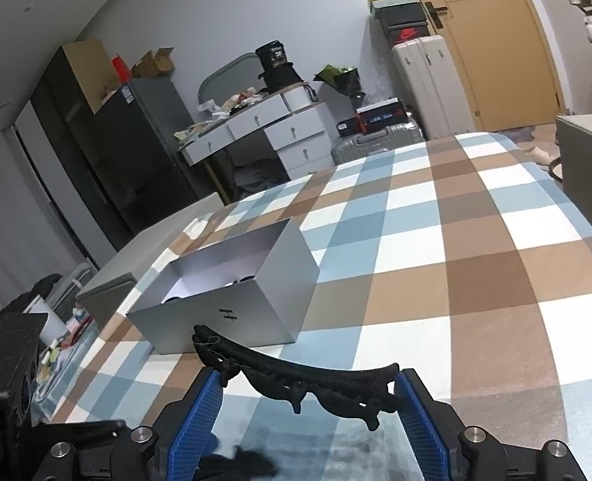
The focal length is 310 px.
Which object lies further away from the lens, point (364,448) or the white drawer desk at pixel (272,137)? The white drawer desk at pixel (272,137).
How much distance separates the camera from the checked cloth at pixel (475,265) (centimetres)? 20.7 centimetres.
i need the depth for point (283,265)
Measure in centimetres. 24.3 centimetres.
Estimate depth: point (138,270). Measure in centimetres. 55.8 centimetres.
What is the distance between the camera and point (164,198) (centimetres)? 218.3 centimetres.
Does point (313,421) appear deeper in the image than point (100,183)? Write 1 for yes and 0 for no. 0
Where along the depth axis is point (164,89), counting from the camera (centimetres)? 204.6 centimetres.
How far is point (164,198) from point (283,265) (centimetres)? 221.2 centimetres.
